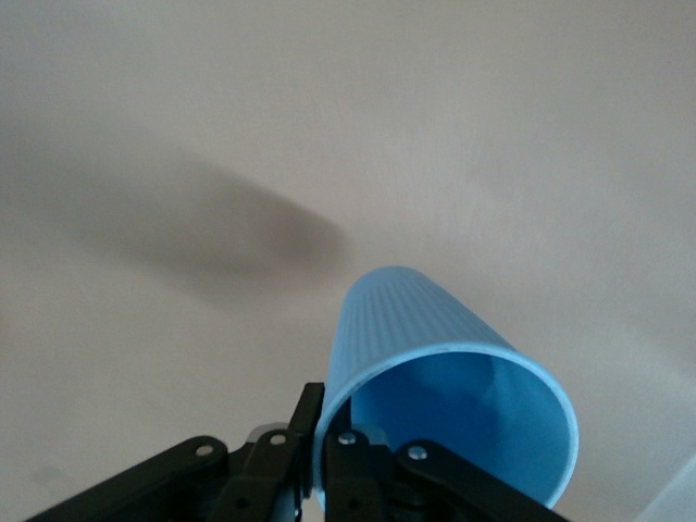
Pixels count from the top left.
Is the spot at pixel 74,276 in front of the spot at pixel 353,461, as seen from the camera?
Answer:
No
